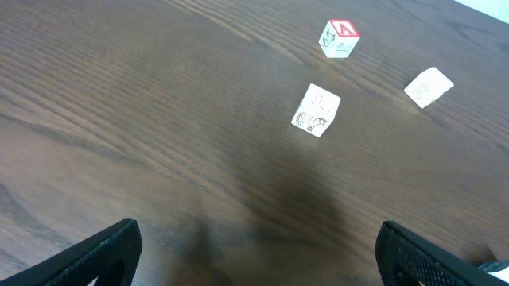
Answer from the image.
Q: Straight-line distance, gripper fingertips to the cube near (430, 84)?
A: about 28.4 cm
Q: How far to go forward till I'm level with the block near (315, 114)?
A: about 13.7 cm
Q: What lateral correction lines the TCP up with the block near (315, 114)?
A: 5.0 cm to the right
